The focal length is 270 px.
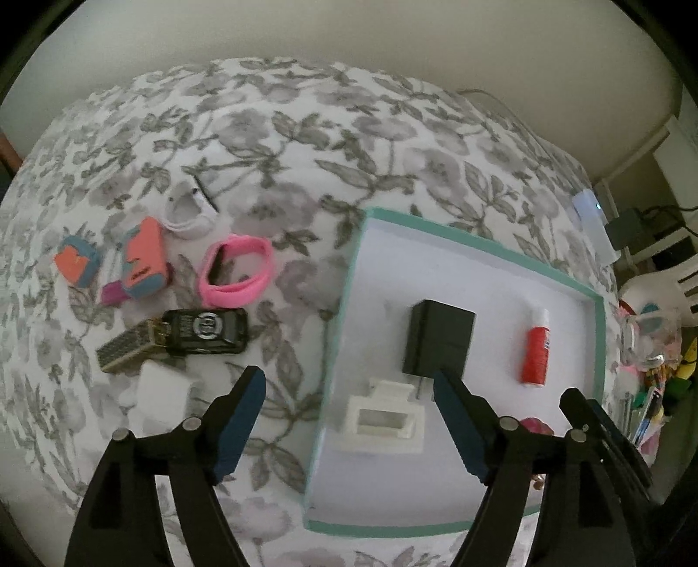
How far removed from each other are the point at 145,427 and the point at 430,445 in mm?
223

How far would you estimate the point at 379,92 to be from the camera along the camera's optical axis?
26.7cm

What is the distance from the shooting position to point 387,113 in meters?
0.26

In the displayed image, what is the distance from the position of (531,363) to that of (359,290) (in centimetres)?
15.9

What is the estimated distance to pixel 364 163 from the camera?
229 mm

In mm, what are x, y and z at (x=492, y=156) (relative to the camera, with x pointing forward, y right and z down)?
(262, 178, -176)

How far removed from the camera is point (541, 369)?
0.589 ft

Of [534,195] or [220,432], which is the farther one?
[534,195]

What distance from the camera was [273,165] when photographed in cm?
21.7

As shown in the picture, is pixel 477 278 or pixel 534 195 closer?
pixel 477 278

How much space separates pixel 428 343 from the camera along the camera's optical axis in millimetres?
164

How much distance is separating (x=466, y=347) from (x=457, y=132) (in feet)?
0.86

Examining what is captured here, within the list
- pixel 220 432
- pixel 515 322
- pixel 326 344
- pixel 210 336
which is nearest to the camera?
pixel 220 432

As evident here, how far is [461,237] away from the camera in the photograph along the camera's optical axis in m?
0.20

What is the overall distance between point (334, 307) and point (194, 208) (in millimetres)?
151

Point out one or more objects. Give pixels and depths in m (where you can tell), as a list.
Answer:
- bed [279, 144]: 0.225 m
- red bottle [535, 349]: 0.184 m
- black charger [439, 343]: 0.165 m
- dark toy car [205, 329]: 0.153 m
- white block [162, 395]: 0.138 m
- pink band [238, 271]

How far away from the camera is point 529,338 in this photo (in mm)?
195

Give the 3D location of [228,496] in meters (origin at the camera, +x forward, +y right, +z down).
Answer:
(0.147, -0.090, 0.148)
